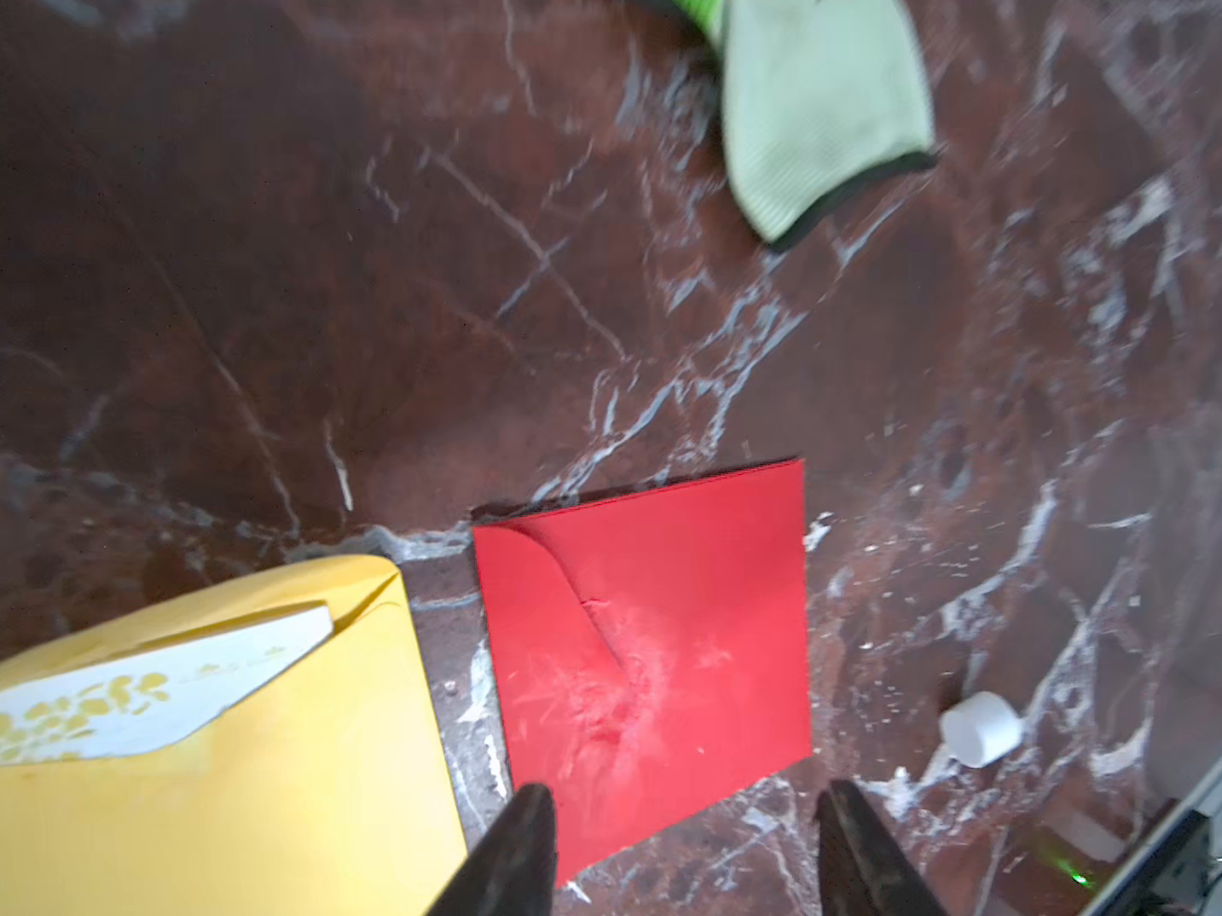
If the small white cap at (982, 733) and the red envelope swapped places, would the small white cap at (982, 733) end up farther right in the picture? no
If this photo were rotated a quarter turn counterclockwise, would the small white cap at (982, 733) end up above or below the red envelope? above
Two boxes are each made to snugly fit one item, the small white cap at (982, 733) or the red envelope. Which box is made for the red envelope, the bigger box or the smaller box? the bigger box
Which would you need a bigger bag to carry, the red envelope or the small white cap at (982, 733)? the red envelope
